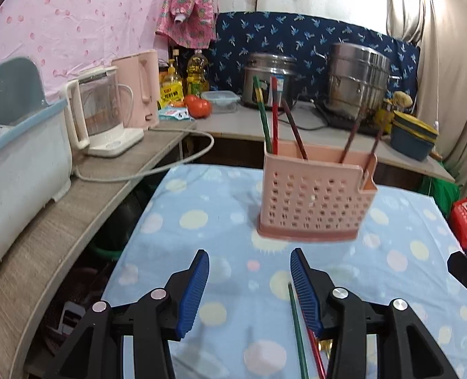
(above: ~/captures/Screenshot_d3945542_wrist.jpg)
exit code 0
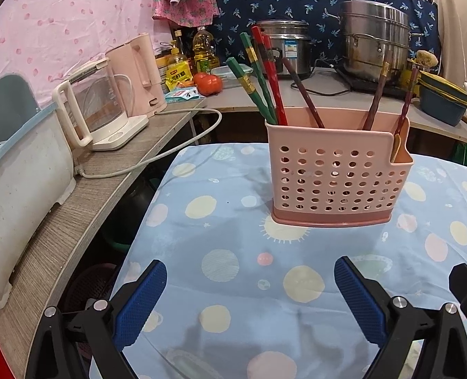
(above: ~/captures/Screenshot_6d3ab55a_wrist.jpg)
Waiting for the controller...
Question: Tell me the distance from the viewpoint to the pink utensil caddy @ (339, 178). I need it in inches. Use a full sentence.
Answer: The depth at the pink utensil caddy @ (339, 178) is 8.5 in.

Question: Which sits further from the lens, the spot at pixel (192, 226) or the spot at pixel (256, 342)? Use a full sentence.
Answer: Out of the spot at pixel (256, 342) and the spot at pixel (192, 226), the one further from the camera is the spot at pixel (192, 226).

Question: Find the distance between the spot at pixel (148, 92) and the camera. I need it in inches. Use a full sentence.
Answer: The spot at pixel (148, 92) has a depth from the camera of 20.5 in.

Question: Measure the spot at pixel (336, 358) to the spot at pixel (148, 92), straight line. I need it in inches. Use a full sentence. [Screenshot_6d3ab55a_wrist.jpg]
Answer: The 3D distance between the spot at pixel (336, 358) and the spot at pixel (148, 92) comes to 26.7 in.

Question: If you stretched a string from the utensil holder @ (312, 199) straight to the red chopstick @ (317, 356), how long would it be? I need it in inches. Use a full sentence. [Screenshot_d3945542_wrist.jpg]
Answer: As the crow flies, the utensil holder @ (312, 199) to the red chopstick @ (317, 356) is 8.5 in.

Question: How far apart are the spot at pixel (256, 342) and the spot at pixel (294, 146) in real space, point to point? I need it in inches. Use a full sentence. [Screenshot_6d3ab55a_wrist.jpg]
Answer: Measured point to point, the spot at pixel (256, 342) and the spot at pixel (294, 146) are 8.3 in apart.

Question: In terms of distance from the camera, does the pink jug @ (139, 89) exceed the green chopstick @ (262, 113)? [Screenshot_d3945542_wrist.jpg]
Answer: yes

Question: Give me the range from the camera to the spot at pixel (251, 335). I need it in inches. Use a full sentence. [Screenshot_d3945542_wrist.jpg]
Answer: The photo places the spot at pixel (251, 335) at a depth of 8.2 in.

